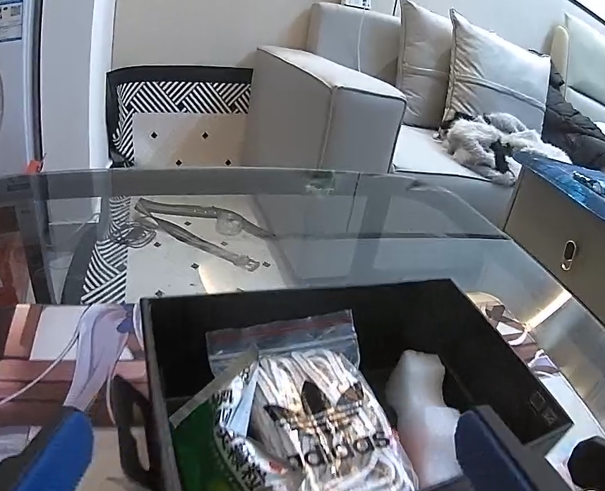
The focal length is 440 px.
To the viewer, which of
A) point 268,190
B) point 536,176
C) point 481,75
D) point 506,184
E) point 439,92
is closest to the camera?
point 268,190

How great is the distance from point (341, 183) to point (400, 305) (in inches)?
14.38

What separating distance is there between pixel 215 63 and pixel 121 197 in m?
1.185

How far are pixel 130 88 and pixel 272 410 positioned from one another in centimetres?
148.3

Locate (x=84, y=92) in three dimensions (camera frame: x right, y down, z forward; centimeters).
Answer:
(-51.9, -38.4, 91.0)

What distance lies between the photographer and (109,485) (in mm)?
171

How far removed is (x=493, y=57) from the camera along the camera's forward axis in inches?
49.83

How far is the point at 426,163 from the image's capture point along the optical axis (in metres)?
1.087

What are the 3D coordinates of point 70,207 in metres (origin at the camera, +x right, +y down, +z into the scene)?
(-0.245, -0.045, 0.413)

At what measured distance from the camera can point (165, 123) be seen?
59.24 inches

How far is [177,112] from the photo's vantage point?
1.500 metres

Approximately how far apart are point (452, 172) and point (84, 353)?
3.342 ft

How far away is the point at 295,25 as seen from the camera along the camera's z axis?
1.467 metres

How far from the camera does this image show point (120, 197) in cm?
45.5

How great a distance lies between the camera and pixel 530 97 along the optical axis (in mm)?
1334

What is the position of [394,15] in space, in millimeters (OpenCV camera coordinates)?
(370, -907, 1505)

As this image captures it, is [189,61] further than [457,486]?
Yes

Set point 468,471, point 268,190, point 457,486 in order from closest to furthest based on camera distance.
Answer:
point 468,471, point 457,486, point 268,190

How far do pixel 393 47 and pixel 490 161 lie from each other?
0.630m

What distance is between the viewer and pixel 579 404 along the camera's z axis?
0.900 feet

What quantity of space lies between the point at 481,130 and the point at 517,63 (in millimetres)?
437

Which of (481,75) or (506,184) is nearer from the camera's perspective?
(506,184)

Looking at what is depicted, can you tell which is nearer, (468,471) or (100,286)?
(468,471)
